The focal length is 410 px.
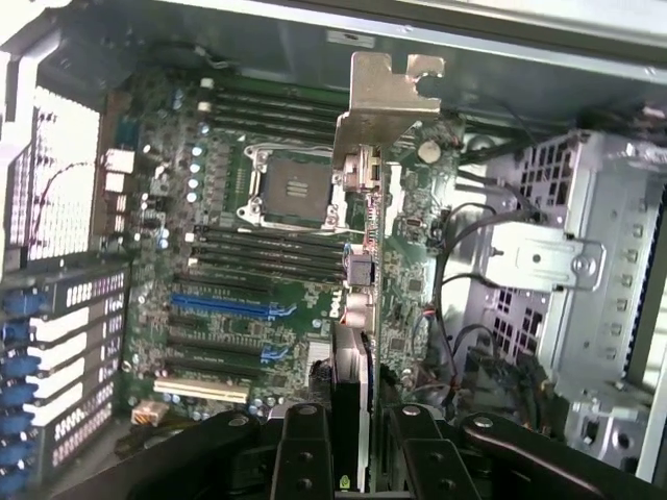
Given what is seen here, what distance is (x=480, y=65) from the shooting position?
24.7 centimetres

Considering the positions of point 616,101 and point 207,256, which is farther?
point 207,256

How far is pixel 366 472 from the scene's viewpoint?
0.405 ft

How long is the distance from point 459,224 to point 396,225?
7.2cm

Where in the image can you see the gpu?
[360,260]

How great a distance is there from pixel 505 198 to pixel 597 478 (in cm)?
34.7

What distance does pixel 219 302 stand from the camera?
1.239 feet

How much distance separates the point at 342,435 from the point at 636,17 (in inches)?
10.49

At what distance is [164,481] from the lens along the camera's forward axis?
7.8 centimetres

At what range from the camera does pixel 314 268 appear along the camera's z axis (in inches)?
14.87

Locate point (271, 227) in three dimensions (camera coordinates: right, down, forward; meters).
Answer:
(-0.056, -0.025, 0.375)

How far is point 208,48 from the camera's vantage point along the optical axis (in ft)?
1.02

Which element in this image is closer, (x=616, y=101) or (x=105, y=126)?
(x=616, y=101)

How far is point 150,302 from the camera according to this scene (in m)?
0.38

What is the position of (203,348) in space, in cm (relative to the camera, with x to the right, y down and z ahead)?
(-12.1, 8.8, 38.4)

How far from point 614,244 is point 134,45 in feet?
1.28

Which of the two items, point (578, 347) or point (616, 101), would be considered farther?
point (578, 347)

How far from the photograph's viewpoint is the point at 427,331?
0.39 m
